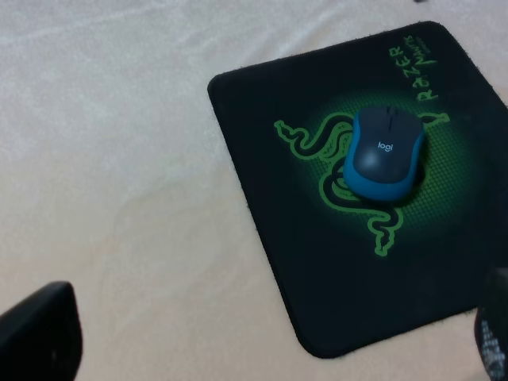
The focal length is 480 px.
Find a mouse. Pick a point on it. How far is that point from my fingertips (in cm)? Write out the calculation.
Where the fingertips would meet: pixel (271, 310), depth: about 12.4 cm
Mouse: pixel (382, 158), depth: about 36.7 cm
Ahead = object depth - fingertip depth = 36.7 - 12.4 = 24.3 cm
Right of the fingertips: about 9.1 cm
Down from the fingertips: about -5.7 cm
Distance = sqrt(ahead^2 + right^2 + down^2) = sqrt(24.3^2 + 9.1^2 + (-5.7)^2) = 26.6 cm
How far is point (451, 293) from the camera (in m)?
0.108
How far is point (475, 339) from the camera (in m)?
0.099
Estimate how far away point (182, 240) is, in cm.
37.7
